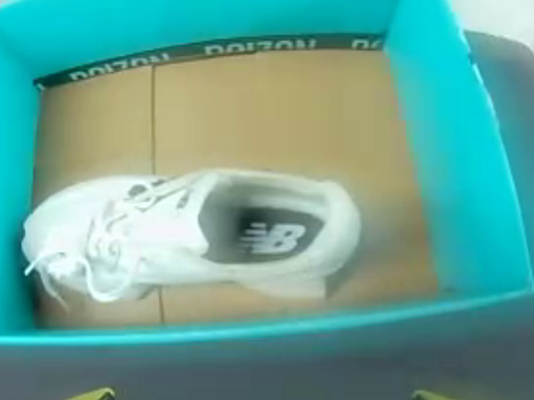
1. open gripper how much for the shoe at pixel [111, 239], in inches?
About 2.8 inches.
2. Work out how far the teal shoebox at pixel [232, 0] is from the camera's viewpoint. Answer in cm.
About 31.8 centimetres.
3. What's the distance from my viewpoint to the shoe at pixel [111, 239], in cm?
About 27.9 centimetres.
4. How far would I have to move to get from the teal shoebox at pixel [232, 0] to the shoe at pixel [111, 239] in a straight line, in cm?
About 23.3 centimetres.
